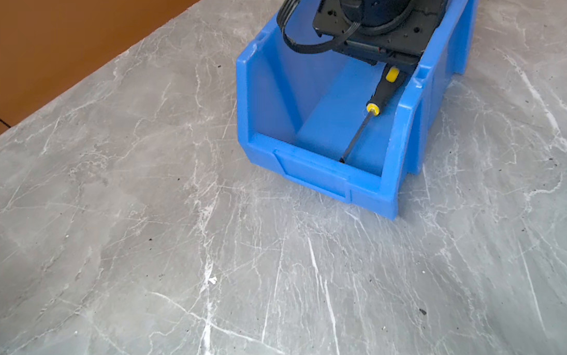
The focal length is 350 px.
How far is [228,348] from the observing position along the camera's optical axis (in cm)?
28.9

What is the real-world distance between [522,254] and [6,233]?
0.519 metres

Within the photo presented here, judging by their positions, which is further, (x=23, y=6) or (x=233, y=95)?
(x=23, y=6)

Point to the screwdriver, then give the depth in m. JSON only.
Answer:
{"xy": [376, 99], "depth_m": 0.356}

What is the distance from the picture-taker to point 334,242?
307 mm

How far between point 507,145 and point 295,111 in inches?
8.37

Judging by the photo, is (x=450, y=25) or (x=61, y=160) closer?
(x=450, y=25)

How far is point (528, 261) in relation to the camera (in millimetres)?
246

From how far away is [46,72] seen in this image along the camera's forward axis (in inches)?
23.81

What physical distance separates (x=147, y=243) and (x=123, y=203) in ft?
0.210

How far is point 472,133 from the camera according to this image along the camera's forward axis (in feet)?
1.055

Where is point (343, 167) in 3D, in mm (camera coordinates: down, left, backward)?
(-8, -50, -278)

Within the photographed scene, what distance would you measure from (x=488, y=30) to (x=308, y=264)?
33.8cm

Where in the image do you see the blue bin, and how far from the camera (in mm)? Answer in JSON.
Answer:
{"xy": [319, 180], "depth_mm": 299}

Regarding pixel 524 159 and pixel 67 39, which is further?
pixel 67 39

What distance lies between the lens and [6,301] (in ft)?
1.254

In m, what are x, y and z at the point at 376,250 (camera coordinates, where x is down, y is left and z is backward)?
(0.059, -0.081, -0.291)

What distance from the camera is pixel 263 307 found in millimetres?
297

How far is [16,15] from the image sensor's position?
21.60 inches
